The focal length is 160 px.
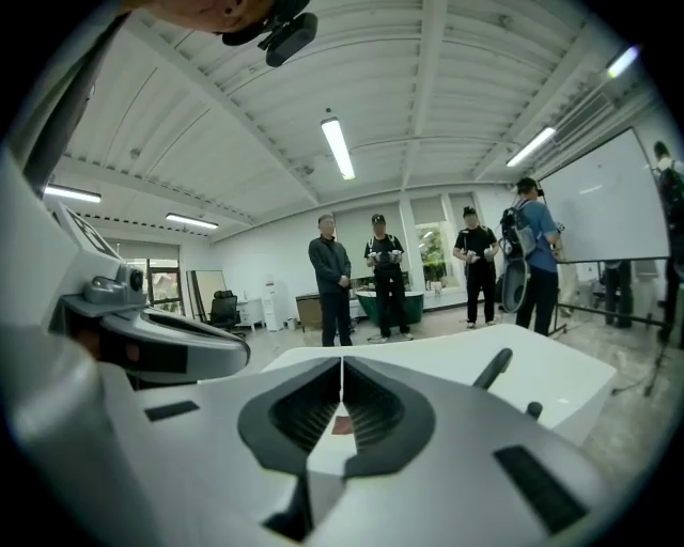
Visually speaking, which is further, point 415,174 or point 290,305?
point 290,305

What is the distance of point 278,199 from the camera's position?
302.5 centimetres

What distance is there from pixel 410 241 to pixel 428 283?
95.8 cm

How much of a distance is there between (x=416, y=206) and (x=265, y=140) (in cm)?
300.1

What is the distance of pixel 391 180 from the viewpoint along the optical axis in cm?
294.7

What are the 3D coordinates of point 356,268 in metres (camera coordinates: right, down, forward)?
(0.255, -0.169, 3.515)

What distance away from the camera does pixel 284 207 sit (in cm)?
340.4

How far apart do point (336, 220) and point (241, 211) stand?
2171 mm

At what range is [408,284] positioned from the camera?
10.943 ft

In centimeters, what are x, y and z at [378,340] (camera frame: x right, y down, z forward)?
(48.7, 91.4, 219.9)

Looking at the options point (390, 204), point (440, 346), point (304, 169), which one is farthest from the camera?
point (390, 204)

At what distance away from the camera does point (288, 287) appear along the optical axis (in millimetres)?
3635

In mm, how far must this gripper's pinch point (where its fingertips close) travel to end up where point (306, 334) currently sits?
3044

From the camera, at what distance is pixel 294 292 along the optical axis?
11.845 feet

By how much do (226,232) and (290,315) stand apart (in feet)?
9.51

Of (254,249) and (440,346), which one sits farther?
(254,249)

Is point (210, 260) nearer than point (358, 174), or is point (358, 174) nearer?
point (358, 174)

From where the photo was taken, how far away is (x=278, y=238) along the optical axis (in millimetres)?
3649

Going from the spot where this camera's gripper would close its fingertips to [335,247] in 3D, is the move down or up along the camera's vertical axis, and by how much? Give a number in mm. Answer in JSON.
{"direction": "up", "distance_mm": 373}

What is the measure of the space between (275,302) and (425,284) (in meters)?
3.28

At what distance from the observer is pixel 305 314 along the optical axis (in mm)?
3033

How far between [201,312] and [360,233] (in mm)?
4444

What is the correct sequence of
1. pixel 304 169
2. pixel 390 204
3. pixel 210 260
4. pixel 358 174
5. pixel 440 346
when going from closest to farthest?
pixel 440 346
pixel 304 169
pixel 358 174
pixel 390 204
pixel 210 260

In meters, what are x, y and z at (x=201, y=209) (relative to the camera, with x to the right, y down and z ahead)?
(-2.664, -1.240, 2.297)

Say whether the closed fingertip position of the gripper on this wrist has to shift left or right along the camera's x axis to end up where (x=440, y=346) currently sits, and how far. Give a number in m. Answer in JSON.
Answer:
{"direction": "right", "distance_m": 0.510}

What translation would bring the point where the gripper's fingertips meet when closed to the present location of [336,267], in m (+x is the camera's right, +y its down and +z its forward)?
(-0.083, -0.145, 1.570)

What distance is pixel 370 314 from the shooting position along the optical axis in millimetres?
2819
